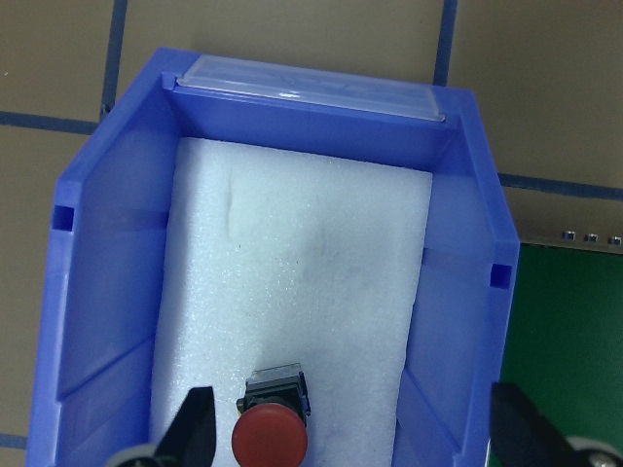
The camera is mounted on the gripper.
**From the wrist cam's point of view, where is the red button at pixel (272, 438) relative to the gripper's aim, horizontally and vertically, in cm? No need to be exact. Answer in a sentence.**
Go 3 centimeters to the left and 5 centimeters down.

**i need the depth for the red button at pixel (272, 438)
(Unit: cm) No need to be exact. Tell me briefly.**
23 centimeters from the camera.

